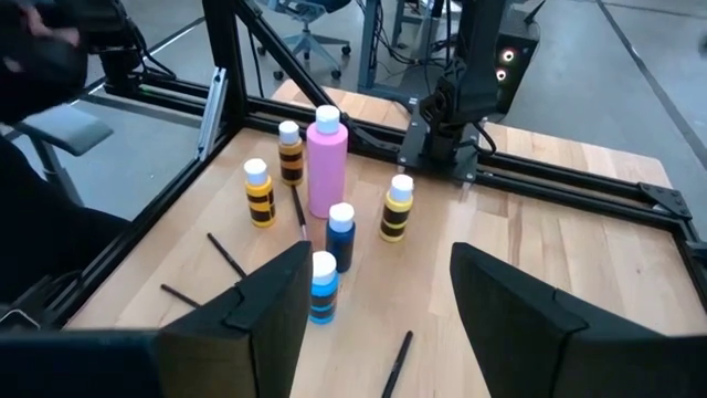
the spot where the white cap @ (323, 258) is: what camera-relative move (left/right, up/down, forward/back) gets the blue bottle @ (339, 226) there?
Answer: Left 1 cm / down 3 cm / back 5 cm.
if the fingers only open to 2 cm, is the blue bottle narrow enough for them?
Answer: No.
